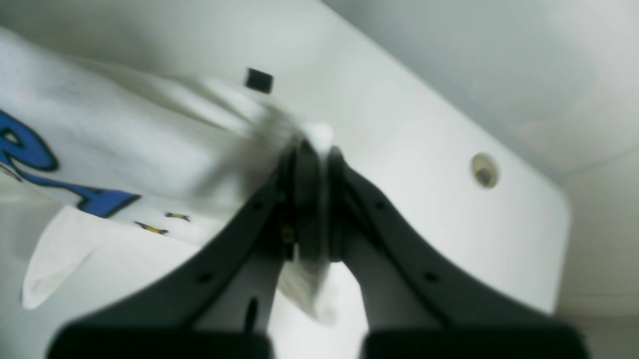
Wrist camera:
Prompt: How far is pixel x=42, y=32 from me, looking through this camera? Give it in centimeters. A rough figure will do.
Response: 31 cm.

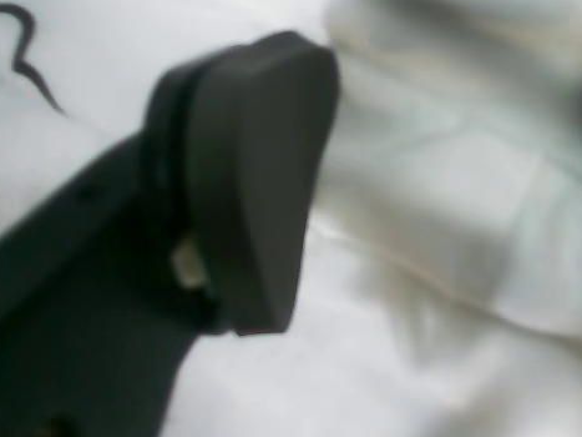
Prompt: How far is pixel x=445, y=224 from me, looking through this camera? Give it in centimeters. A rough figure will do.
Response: 12 cm.

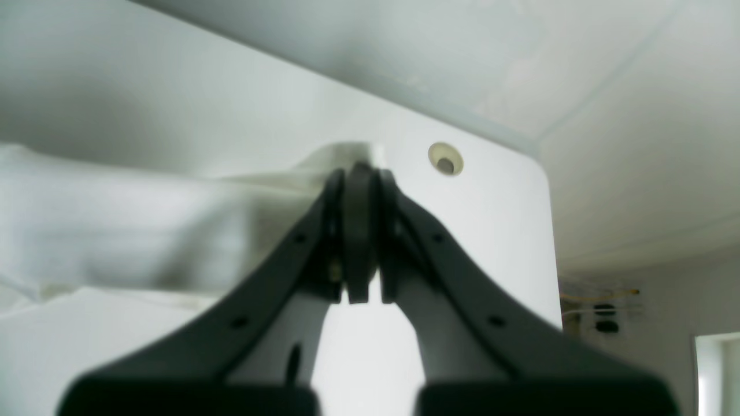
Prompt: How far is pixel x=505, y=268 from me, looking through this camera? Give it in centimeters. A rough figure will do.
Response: 46 cm.

